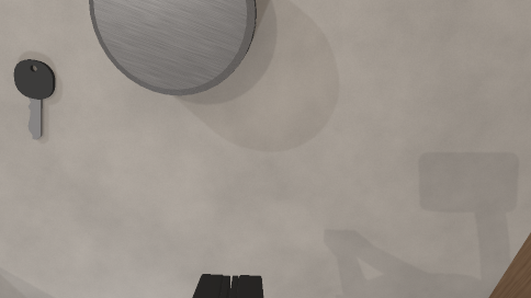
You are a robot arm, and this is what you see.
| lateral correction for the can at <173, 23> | Left. |
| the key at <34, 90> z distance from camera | 9.7 in. |
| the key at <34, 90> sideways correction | Left 5.3 in. |
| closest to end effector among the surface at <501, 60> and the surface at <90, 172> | The surface at <90, 172>. |
